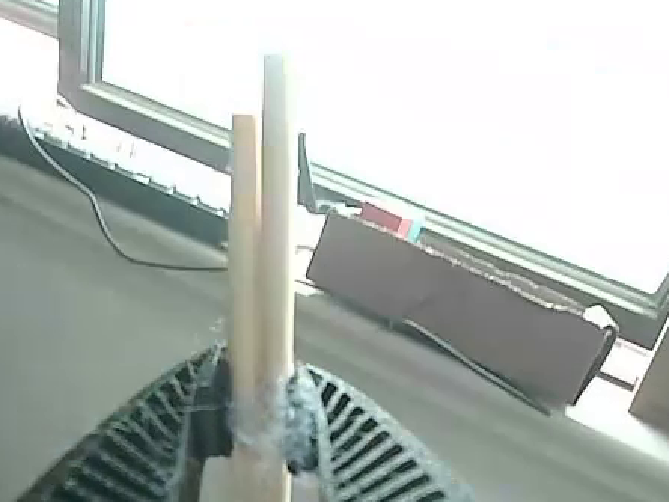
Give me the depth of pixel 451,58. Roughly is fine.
72 cm
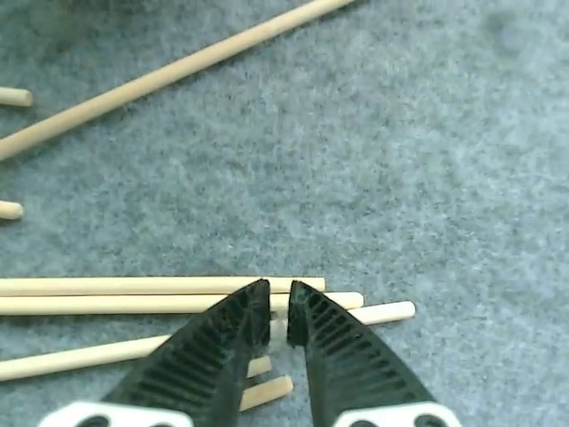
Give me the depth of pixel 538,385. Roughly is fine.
14 cm
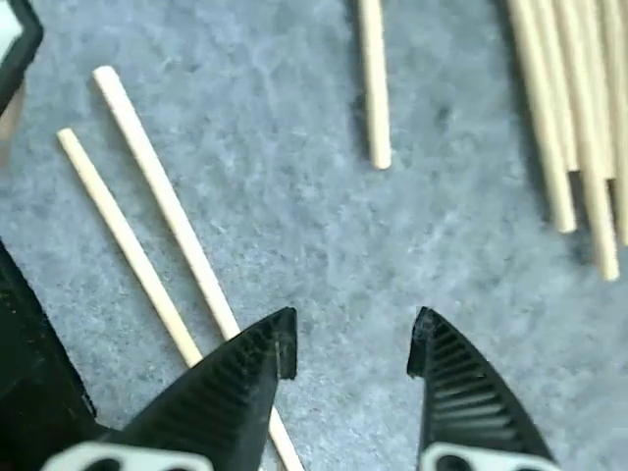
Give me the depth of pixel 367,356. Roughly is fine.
16 cm
